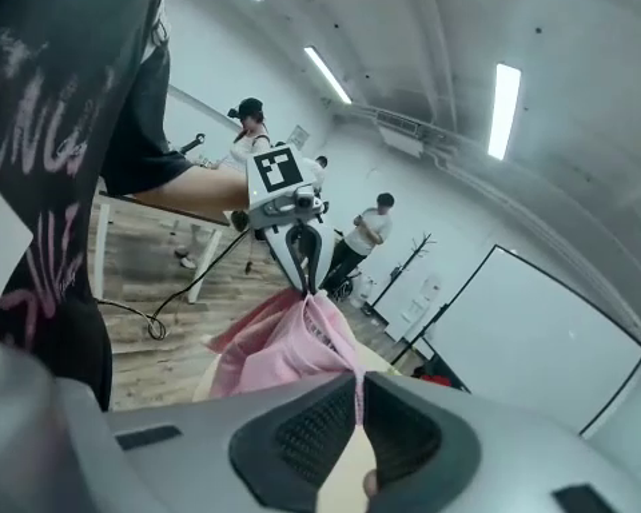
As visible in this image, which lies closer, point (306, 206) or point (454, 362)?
point (306, 206)

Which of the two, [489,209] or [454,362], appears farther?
[489,209]

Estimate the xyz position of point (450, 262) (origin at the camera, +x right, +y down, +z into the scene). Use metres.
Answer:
(2.050, 0.067, 2.771)

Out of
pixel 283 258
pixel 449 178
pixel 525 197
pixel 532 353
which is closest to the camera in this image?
pixel 283 258

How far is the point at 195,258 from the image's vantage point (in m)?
2.043

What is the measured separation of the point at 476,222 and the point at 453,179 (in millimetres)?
900

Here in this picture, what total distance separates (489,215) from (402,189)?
5.349 ft

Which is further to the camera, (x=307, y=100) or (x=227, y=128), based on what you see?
(x=307, y=100)

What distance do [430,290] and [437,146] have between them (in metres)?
2.383

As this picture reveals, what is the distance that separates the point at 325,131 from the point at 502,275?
5174 millimetres

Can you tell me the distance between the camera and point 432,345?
122.8 cm

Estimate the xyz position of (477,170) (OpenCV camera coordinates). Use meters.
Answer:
(2.473, -1.494, 2.561)

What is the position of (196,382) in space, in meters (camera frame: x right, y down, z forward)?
(-0.779, 0.728, 1.031)

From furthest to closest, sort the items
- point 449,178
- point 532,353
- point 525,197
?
point 449,178
point 525,197
point 532,353

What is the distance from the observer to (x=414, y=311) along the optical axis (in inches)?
112.92

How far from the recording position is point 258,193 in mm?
262

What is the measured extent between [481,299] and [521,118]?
2555mm

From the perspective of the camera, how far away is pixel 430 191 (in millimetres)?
3191

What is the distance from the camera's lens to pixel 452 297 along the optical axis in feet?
8.700

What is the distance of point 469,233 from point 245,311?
3320 mm

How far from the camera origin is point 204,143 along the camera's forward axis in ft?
11.104

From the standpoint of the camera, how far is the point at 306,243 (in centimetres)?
31.1

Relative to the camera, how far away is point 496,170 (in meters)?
2.365
